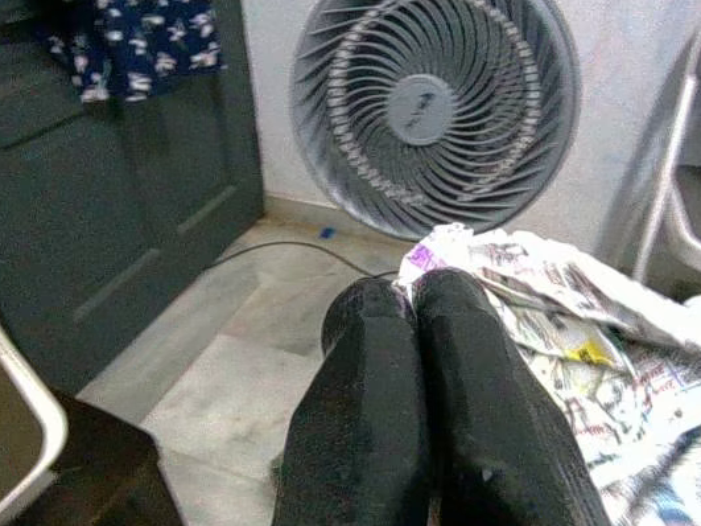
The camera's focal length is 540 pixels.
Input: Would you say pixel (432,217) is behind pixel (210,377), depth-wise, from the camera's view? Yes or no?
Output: No
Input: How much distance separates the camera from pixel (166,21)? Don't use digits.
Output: One hundred centimetres
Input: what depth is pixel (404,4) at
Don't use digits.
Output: Forty-five centimetres
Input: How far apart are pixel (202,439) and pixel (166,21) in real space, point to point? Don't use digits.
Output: Seventy-seven centimetres
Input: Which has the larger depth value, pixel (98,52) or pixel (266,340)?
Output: Pixel (266,340)
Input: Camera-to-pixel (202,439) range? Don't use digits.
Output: Ninety-six centimetres
